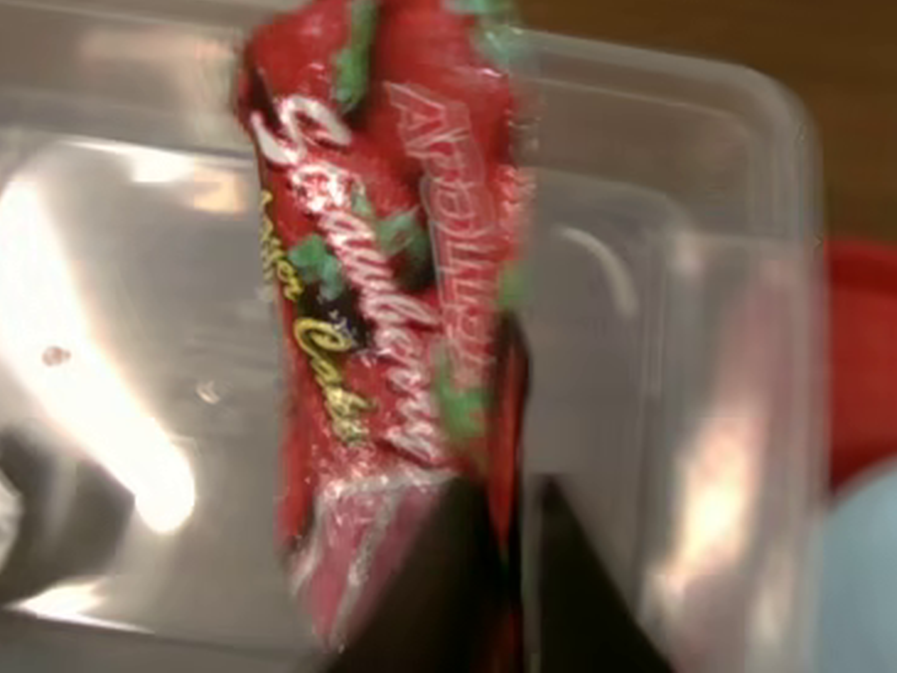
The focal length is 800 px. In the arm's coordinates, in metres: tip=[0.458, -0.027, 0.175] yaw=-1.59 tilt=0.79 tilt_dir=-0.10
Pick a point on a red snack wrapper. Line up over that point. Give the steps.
Red snack wrapper: at (379, 104)
Going straight down, the gripper lands at: (460, 510)
Gap right in the picture: about -0.016 m
Gap up in the picture: about 0.044 m
Picture right, in the arm's axes = (cos(yaw), sin(yaw)) = (cos(-1.59), sin(-1.59)) = (-0.019, -1.000)
Picture up, in the arm's axes = (-sin(yaw), cos(yaw)) = (1.000, -0.019)
Move = gap right * picture right + gap up * picture up = -0.016 * (-0.019, -1.000) + 0.044 * (1.000, -0.019) = (0.044, 0.015) m
Target = tip + move = (0.458, -0.027) + (0.044, 0.015) = (0.502, -0.012) m
Distance to move = sqrt(0.044^2 + 0.015^2) = 0.046 m
Lined up before the move (within 0.02 m)? 0.046 >= 0.02, so no
